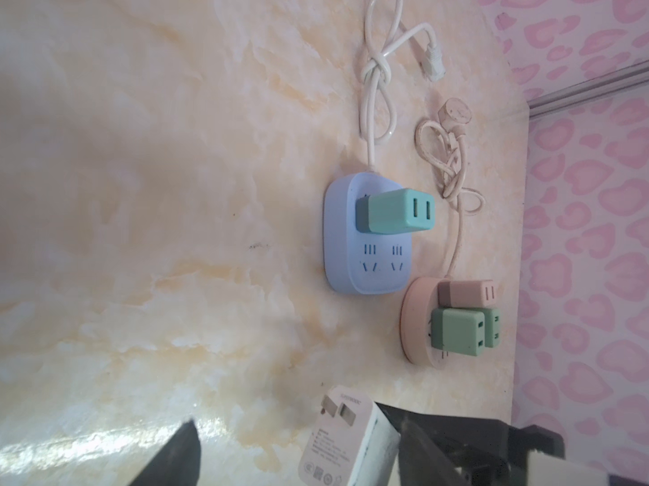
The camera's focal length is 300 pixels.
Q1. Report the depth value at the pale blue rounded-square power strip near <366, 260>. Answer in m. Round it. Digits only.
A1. 0.25

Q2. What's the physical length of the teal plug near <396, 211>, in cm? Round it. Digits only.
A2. 6

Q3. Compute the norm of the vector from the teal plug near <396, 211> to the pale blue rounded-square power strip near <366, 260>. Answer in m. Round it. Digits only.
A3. 0.05

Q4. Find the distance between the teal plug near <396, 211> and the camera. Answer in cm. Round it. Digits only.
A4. 21

